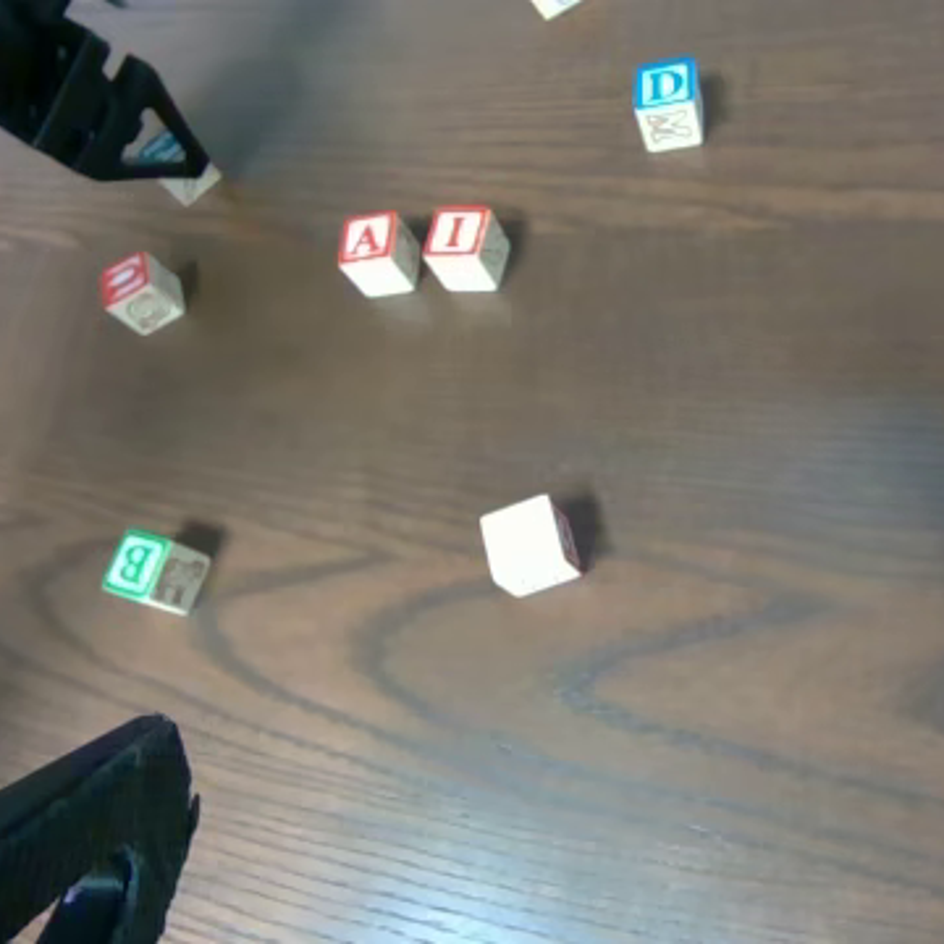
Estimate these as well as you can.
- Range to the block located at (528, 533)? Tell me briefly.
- 34.8cm.
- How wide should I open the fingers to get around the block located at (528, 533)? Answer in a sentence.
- I'd estimate 3.4cm.
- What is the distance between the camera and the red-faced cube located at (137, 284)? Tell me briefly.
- Around 47.1cm.
